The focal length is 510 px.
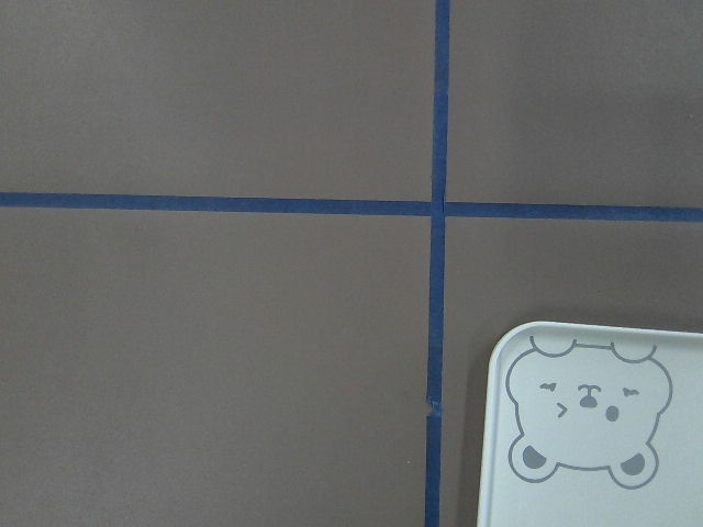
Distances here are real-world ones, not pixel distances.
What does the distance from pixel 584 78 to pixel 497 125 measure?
6.9 cm

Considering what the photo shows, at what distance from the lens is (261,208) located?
1.155 ft

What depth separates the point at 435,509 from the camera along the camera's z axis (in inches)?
13.76

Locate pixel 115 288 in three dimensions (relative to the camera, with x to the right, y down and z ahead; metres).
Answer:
(-0.163, 0.015, 0.352)

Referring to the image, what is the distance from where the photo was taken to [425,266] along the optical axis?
351mm

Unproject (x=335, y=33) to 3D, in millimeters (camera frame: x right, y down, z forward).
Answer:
(-11, -161, 352)

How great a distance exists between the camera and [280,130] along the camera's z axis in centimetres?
35.2

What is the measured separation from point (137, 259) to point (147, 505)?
17.0 cm

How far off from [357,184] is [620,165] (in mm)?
181

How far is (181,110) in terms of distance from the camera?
35.2 centimetres

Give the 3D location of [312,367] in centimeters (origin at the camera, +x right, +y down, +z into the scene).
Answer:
(-2.7, 6.9, 35.1)

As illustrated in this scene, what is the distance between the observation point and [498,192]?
35.2cm

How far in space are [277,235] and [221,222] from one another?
40 millimetres

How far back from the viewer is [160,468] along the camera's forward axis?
35.1cm

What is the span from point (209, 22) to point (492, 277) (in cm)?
26.3

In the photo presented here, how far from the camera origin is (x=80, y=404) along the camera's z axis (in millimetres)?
351

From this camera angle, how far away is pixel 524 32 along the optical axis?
0.352 metres

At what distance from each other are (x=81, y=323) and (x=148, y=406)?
7.4 cm
